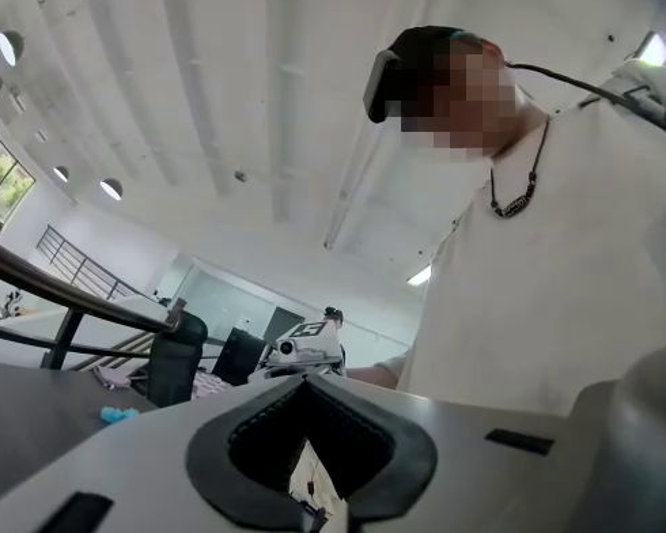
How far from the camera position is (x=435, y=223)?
2.982 m

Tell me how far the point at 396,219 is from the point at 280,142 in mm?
2080

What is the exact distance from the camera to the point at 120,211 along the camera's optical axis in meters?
3.230

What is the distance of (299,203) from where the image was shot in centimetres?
355.0

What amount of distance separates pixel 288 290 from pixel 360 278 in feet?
4.885

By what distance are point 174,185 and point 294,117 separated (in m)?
3.345

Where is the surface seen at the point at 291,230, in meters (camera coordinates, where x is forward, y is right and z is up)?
(4.184, -0.854, 0.758)

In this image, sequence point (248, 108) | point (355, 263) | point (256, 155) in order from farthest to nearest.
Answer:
point (355, 263) → point (256, 155) → point (248, 108)

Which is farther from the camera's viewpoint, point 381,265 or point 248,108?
point 381,265

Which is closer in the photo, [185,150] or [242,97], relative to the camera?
[242,97]

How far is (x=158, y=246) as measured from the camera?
3522mm

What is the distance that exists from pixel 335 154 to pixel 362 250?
195.8 cm

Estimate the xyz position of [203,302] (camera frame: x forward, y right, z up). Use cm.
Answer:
(407.0, -293.6, -81.7)

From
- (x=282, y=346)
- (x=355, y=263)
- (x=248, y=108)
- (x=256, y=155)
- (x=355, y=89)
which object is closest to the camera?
(x=282, y=346)

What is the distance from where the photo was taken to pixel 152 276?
3.378m

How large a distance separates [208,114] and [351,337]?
4561mm

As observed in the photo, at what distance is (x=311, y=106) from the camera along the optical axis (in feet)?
7.042

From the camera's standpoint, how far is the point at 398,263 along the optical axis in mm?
3977

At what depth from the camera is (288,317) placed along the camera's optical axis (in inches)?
171.25

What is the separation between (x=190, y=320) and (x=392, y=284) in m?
3.925

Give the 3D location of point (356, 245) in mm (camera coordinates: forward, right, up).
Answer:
(4004, 465, 410)

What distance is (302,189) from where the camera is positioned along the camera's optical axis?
10.792 feet
